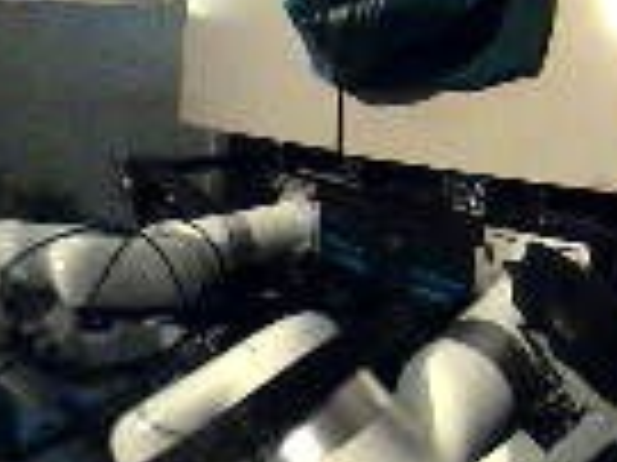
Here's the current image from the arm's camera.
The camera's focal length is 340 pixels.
Q: How much distance separates the camera from the spot at x=313, y=121? Report lengths in centimetres.
A: 55.7
Q: By how much does the camera's distance to the spot at x=299, y=66 exceed its distance to the spot at x=441, y=423? Report lengths in centimetres.
A: 32.0
Q: Tell me the distance from the viewpoint to the spot at x=550, y=84. Report lengths in centimetres.
A: 24.7
